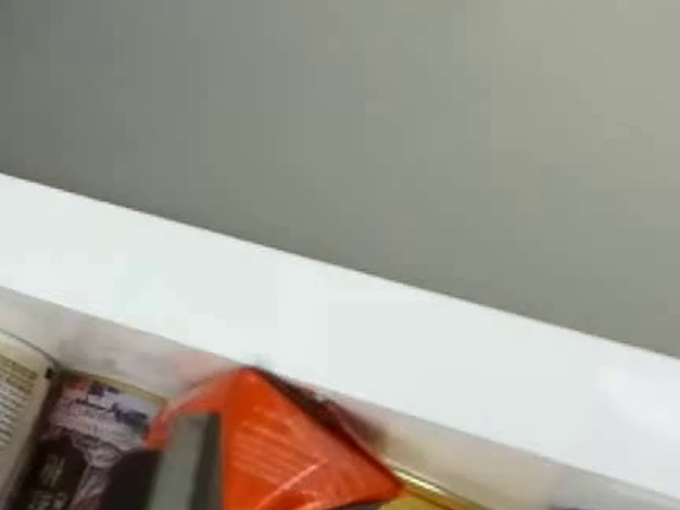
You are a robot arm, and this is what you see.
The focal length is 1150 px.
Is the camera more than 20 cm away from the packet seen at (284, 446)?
yes
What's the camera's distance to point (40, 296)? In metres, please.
0.386
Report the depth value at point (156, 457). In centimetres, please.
14.1
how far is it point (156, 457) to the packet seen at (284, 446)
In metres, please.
0.211
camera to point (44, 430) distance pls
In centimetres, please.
48.1
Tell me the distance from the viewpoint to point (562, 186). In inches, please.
23.8
